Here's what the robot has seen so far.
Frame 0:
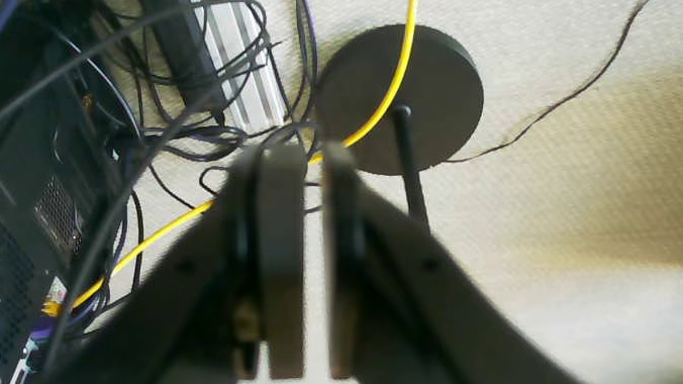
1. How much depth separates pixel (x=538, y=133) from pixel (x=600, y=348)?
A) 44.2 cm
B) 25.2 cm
A) 44.2 cm
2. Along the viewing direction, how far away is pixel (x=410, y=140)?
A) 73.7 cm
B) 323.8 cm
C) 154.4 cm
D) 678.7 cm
A) 73.7 cm
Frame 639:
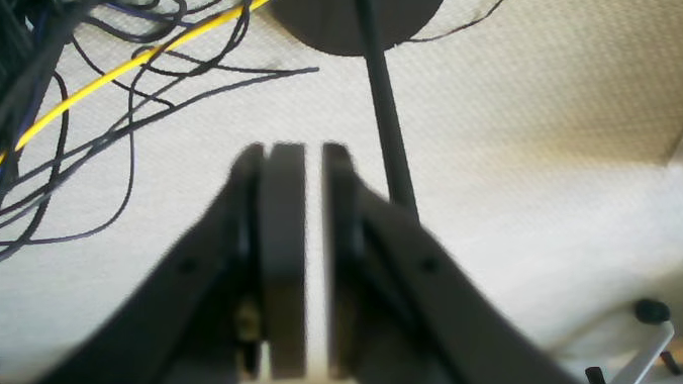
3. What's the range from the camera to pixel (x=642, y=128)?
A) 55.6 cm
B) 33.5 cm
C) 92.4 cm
C) 92.4 cm
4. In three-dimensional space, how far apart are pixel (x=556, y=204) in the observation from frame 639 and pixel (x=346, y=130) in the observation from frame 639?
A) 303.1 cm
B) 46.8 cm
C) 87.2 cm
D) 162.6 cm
B) 46.8 cm
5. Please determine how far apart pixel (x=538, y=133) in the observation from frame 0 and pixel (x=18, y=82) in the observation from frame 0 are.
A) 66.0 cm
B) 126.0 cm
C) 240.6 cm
A) 66.0 cm
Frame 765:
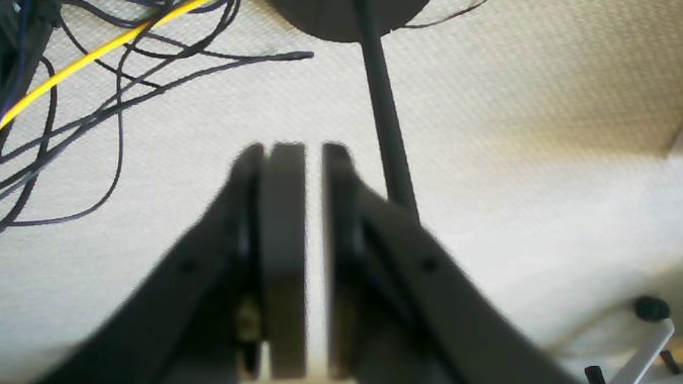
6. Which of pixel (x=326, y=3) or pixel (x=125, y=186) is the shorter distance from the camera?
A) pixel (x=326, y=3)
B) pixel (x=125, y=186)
A) pixel (x=326, y=3)
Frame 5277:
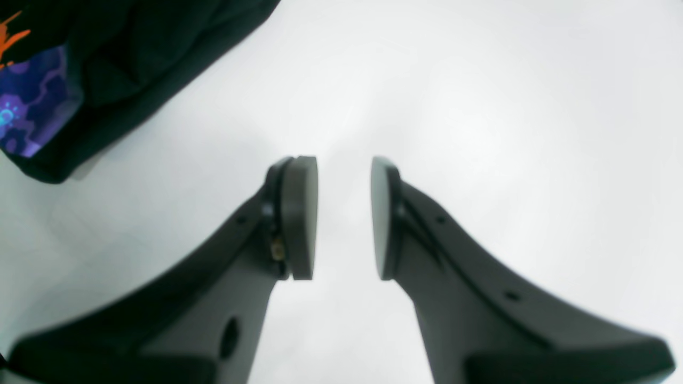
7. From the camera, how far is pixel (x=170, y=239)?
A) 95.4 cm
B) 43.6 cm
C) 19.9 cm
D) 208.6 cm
C) 19.9 cm
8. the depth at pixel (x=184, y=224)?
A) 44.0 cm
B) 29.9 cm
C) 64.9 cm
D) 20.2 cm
D) 20.2 cm
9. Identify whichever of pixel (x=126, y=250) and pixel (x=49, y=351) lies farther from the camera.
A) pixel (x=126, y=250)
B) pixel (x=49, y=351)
A) pixel (x=126, y=250)
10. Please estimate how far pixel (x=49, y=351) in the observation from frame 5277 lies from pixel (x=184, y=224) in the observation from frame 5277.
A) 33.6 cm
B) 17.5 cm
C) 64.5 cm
B) 17.5 cm
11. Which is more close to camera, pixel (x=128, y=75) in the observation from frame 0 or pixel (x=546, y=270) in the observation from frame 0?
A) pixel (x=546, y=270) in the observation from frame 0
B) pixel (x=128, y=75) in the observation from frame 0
B) pixel (x=128, y=75) in the observation from frame 0
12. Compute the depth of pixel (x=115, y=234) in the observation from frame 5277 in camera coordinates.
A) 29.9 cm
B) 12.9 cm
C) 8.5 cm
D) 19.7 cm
D) 19.7 cm
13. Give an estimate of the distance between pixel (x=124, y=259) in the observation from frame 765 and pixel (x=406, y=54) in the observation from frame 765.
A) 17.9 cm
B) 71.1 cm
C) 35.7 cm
B) 71.1 cm
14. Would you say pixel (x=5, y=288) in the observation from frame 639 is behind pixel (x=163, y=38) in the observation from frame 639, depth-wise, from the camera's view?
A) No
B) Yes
B) Yes
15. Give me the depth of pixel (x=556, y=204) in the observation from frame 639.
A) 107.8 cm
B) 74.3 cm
A) 107.8 cm
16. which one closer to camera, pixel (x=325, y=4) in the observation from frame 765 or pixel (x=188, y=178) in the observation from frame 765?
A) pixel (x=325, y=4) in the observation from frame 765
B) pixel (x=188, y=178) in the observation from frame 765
A) pixel (x=325, y=4) in the observation from frame 765
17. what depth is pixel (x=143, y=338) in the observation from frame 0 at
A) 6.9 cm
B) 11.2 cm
A) 6.9 cm
